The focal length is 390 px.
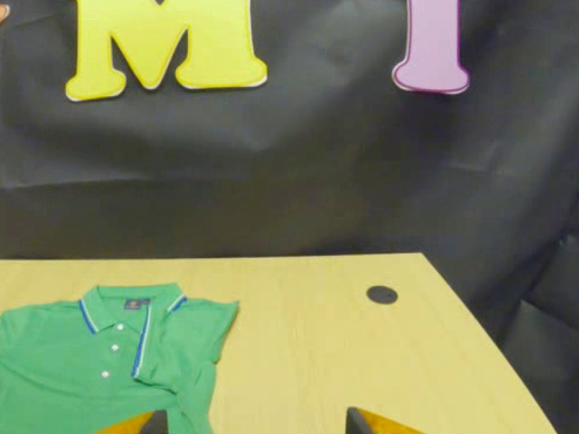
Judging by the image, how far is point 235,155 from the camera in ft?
2.069

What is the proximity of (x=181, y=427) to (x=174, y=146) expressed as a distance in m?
0.493

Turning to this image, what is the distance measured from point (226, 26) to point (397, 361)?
63.6 cm

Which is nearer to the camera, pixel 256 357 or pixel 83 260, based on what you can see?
pixel 256 357

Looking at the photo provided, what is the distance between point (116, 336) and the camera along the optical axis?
473 millimetres

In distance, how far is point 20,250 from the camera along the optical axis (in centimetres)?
65.0

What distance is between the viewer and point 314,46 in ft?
1.867

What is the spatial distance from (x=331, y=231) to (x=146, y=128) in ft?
1.329

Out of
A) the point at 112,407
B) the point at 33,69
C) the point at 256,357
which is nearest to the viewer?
the point at 112,407

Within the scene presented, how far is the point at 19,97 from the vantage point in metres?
0.531

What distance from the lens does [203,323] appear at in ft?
1.706

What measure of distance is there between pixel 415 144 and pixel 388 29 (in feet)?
0.790

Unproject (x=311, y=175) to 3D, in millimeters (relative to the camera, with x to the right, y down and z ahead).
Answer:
(40, -84, 662)

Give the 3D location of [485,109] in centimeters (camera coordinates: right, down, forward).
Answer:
(37.4, -23.8, 61.8)

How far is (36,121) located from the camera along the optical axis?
0.555 m

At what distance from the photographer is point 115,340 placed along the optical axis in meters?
0.463

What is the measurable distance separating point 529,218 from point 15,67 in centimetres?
109.2

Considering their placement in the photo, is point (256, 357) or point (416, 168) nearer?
point (256, 357)

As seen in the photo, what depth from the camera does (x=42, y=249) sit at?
660mm

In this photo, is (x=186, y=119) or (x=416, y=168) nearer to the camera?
(x=186, y=119)

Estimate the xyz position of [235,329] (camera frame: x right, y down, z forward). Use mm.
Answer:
(-77, 184, 519)

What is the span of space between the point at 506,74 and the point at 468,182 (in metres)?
0.265

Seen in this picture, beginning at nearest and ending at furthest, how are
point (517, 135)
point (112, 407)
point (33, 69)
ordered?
point (112, 407), point (33, 69), point (517, 135)
